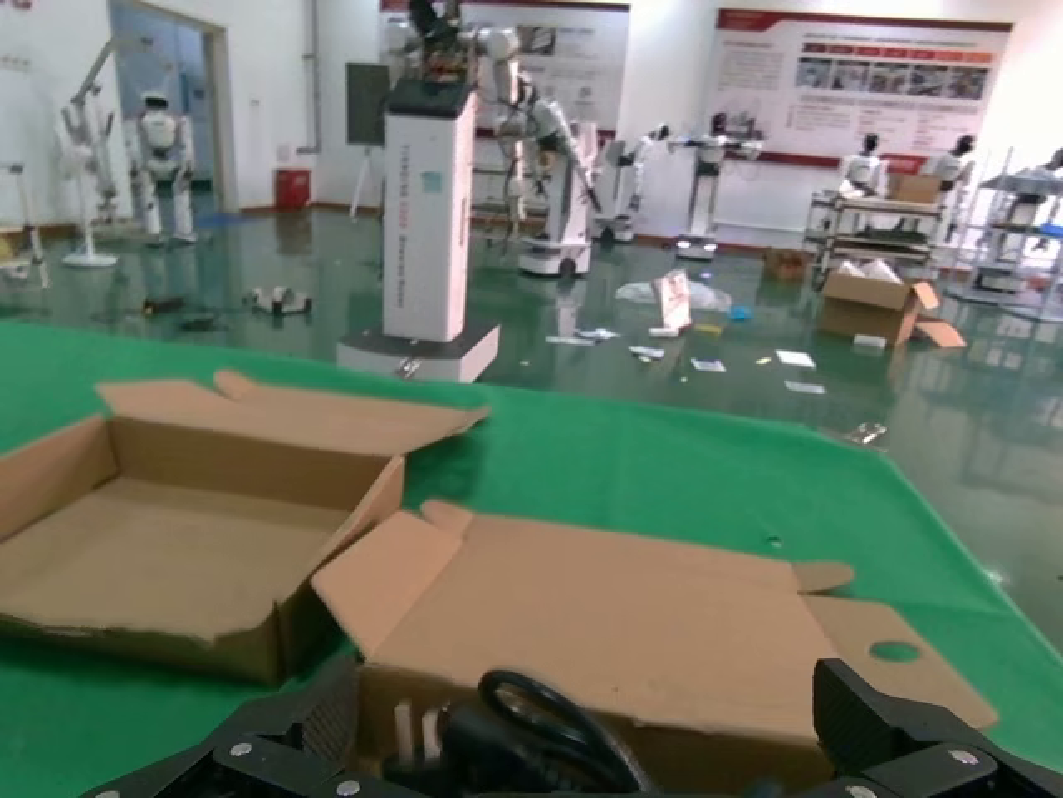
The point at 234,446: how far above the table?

It's 4 cm up.

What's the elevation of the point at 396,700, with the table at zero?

It's 4 cm up.

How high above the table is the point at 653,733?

Its height is 4 cm.

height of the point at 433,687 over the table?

Its height is 4 cm.

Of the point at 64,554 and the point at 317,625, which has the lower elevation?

It's the point at 64,554.

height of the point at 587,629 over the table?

Its height is 3 cm.

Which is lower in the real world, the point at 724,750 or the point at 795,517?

The point at 795,517 is lower.

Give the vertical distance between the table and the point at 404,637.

It's 4 cm up.

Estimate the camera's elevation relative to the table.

It's 27 cm up.

